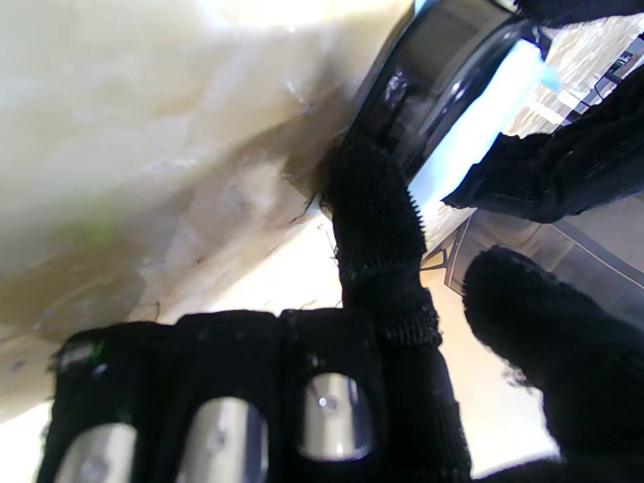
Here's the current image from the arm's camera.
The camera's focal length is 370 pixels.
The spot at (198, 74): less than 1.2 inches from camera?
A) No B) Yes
A
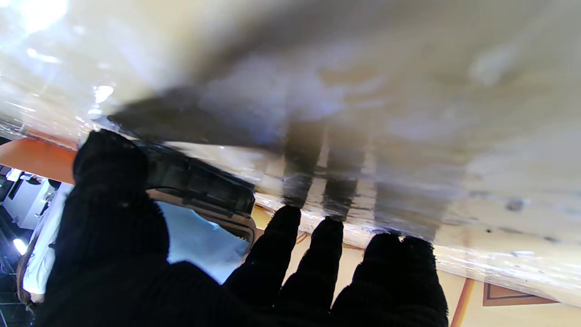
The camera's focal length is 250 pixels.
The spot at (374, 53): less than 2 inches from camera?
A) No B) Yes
B
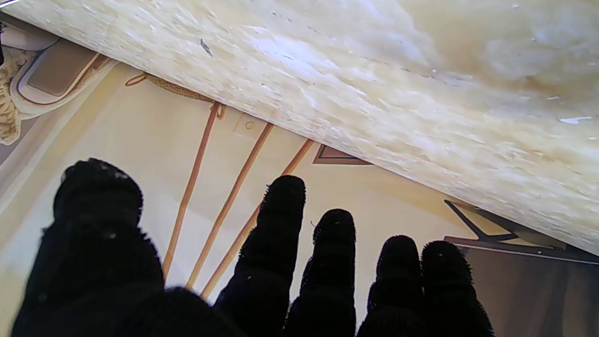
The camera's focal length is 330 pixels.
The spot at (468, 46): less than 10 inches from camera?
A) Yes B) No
A
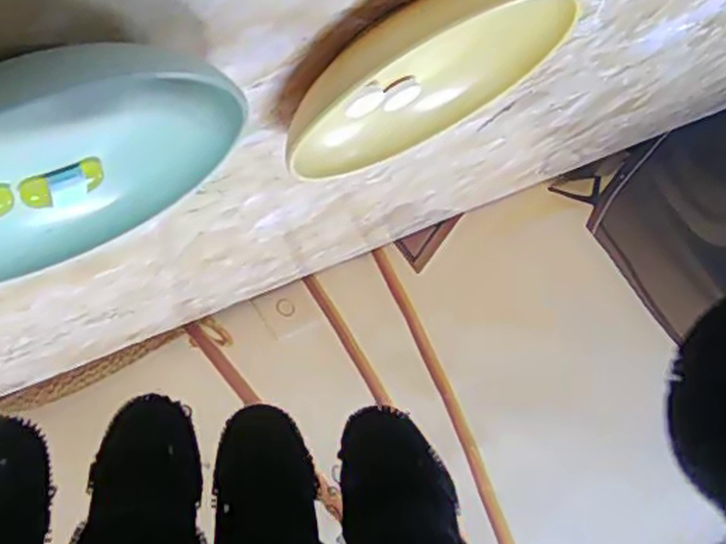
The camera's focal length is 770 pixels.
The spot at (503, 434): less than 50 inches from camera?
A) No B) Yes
B
